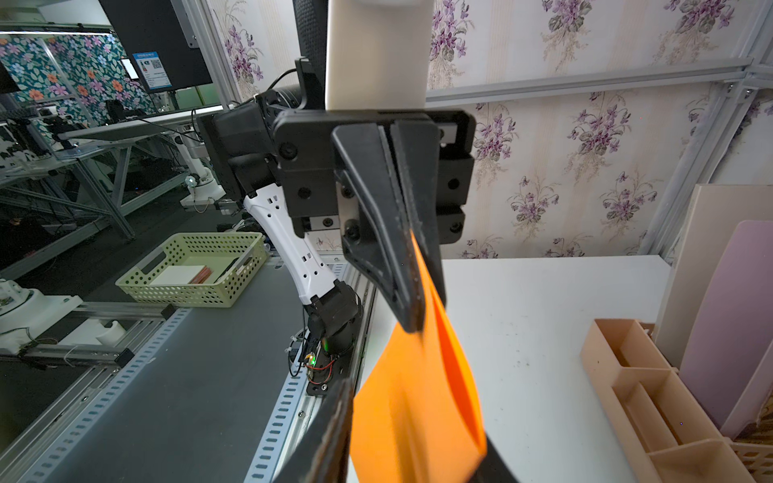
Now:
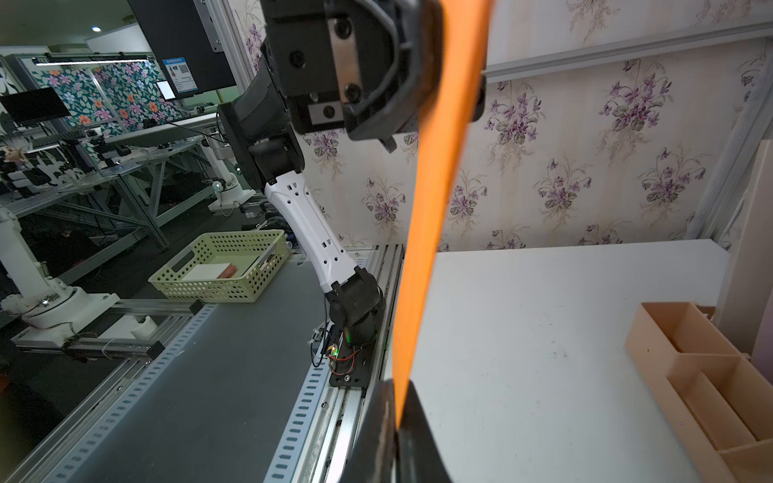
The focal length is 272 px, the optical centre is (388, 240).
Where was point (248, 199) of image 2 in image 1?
[223, 195]
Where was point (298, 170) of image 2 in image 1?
[279, 183]
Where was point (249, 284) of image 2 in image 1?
[224, 289]
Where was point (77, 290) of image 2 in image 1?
[34, 293]
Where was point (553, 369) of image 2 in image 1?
[516, 378]
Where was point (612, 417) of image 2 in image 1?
[565, 422]
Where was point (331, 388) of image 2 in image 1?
[308, 397]
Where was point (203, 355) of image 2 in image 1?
[176, 363]
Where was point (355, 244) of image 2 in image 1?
[335, 248]
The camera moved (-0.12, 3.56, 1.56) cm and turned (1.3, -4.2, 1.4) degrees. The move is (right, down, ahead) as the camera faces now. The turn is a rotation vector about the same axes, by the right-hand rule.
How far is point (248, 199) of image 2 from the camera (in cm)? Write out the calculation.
Same point in image 1: (223, 195)
Lens distortion: small
With the camera's turn undone = (223, 195) rotated by (-1.3, 4.2, -1.4) degrees = (249, 207)
Shift in y = 207 − 199 = 8 px, too small to triangulate
Estimated depth ≈ 126.6 cm
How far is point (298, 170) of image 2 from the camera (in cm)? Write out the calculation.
Same point in image 1: (279, 183)
Lens distortion: small
With the camera's turn undone = (279, 183) rotated by (-1.3, 4.2, -1.4) degrees = (301, 193)
Shift in y = 193 − 170 = 23 px
Pixels from centre = 193 − 240 = -47 px
Depth = (focal length × move down − pixels from centre × move ahead) ÷ shift = (272 × 3.56 − (-47) × 1.56) ÷ 23 = (968.32 − (-73.32)) ÷ 23 = 1041.64 ÷ 23 = 45.3 cm
